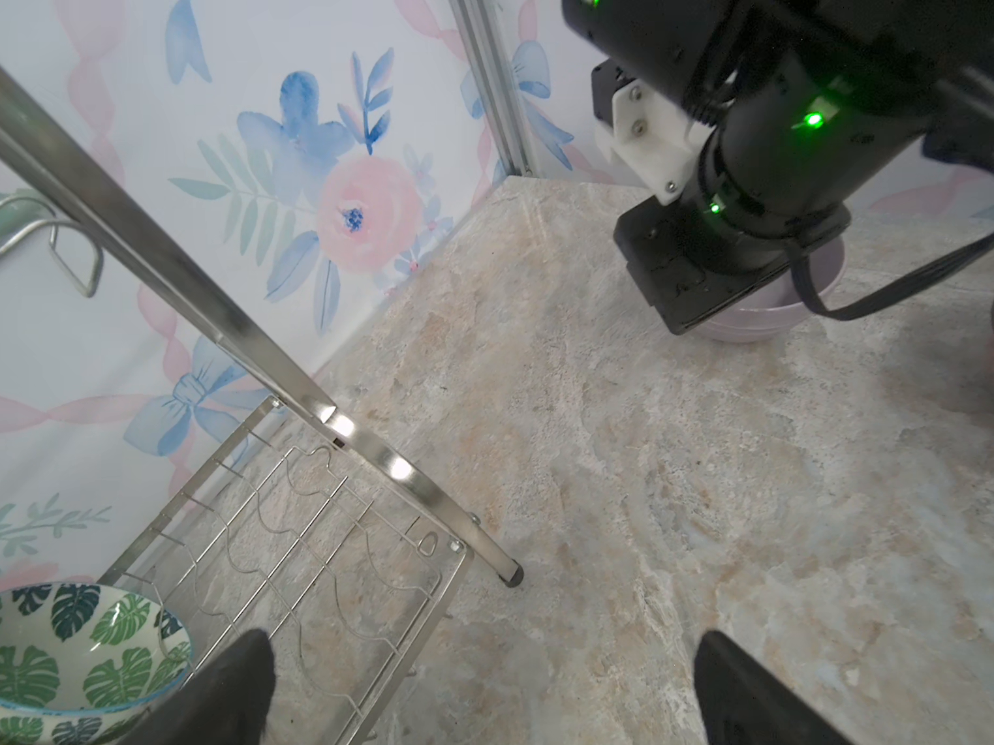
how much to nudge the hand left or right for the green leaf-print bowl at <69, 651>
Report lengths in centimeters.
left 29.2 cm

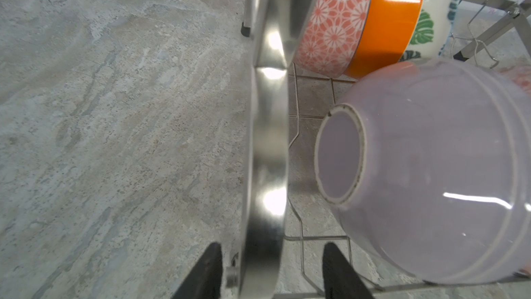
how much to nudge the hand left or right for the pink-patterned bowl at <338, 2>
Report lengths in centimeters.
right 3.7 cm

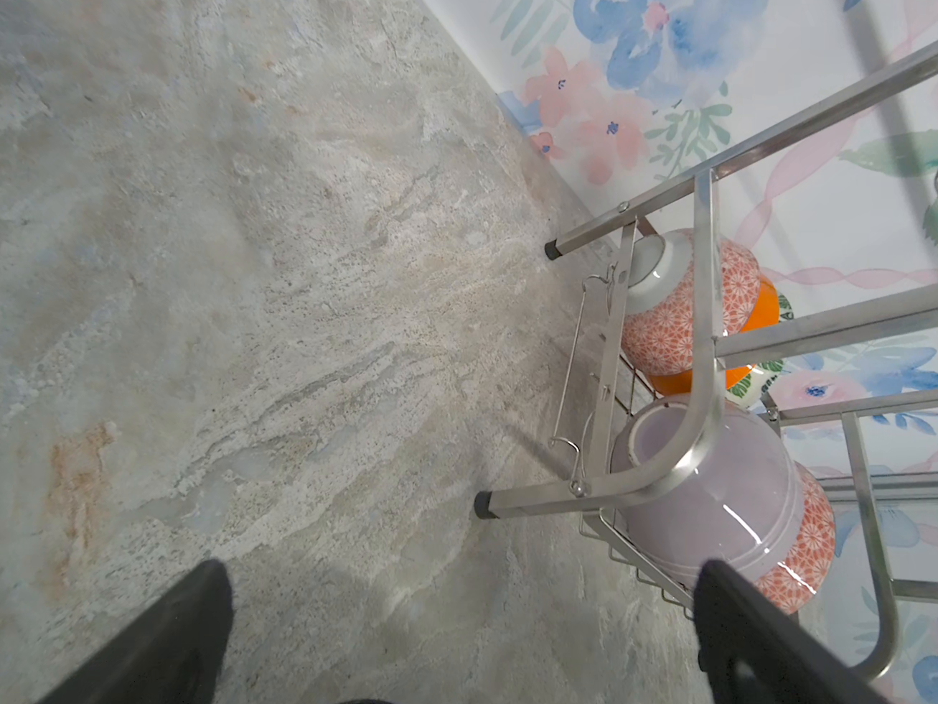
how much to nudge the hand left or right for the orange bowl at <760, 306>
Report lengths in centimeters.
right 20.9 cm

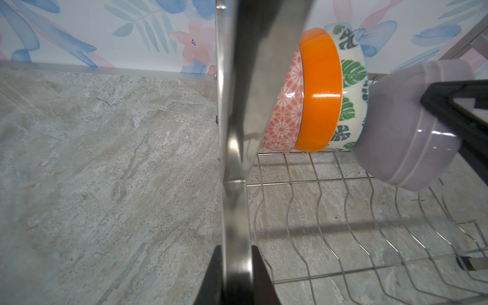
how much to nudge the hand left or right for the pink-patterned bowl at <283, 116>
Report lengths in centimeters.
right 3.7 cm

